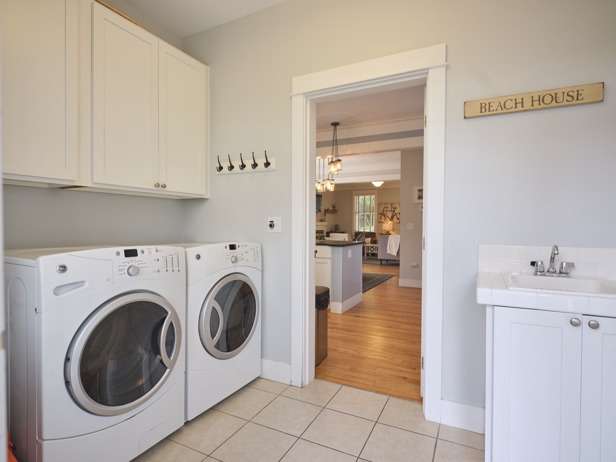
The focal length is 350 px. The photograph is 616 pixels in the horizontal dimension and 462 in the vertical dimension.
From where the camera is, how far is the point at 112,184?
2.03 m

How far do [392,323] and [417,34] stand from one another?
2857 millimetres

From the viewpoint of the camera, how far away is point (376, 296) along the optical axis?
5.35 metres

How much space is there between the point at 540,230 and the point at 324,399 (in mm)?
1597

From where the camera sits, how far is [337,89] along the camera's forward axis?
2301 millimetres

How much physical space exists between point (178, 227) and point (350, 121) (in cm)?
323

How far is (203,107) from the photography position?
268 cm

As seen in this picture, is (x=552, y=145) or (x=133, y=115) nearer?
(x=552, y=145)

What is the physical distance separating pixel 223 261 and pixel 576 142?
1.99 m

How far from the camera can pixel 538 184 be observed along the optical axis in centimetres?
183

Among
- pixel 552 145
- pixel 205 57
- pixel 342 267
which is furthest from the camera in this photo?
pixel 342 267

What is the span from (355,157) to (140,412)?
284 inches

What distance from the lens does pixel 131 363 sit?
160 centimetres

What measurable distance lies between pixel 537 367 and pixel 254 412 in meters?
1.51

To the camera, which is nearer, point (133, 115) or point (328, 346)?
point (133, 115)

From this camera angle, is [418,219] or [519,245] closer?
[519,245]

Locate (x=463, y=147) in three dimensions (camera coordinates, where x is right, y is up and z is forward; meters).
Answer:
(0.86, 0.46, 1.96)

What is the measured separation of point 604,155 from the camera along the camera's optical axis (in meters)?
1.71

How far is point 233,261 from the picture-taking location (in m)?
2.24

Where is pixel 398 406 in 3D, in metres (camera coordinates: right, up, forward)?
(0.56, -1.08, 2.18)

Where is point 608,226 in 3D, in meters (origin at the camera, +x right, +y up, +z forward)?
(1.44, 0.02, 1.71)

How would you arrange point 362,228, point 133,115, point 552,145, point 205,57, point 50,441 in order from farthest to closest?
point 362,228 → point 205,57 → point 133,115 → point 552,145 → point 50,441

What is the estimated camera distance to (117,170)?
6.72ft
